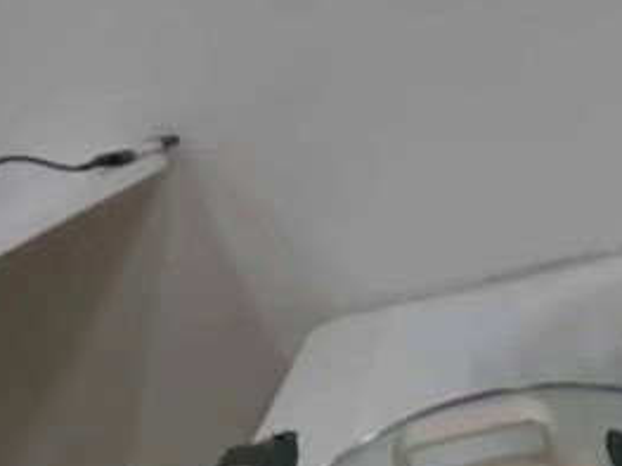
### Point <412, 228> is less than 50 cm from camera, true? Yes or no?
No

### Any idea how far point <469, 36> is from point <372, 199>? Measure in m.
0.182

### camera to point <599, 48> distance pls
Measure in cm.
68.7

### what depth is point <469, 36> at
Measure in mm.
711

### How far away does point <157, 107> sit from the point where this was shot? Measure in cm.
79.9

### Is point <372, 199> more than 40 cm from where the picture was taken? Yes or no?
Yes

